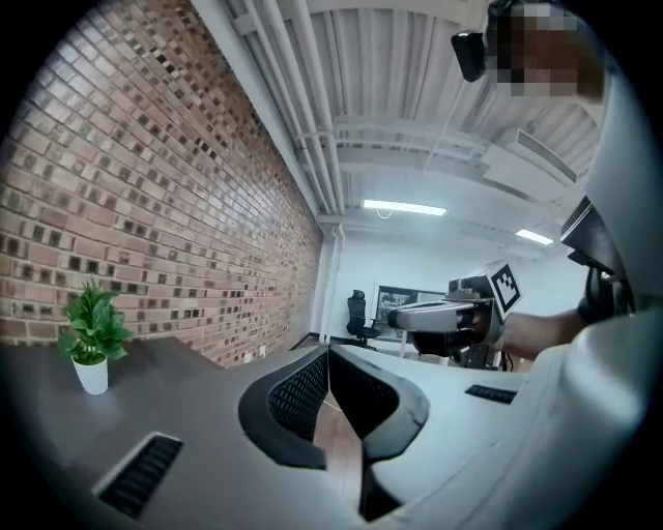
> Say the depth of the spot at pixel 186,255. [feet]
2.1ft
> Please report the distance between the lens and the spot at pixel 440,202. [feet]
7.5ft
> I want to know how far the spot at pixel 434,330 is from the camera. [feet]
0.4ft
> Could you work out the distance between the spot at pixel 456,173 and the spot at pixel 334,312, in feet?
10.2ft
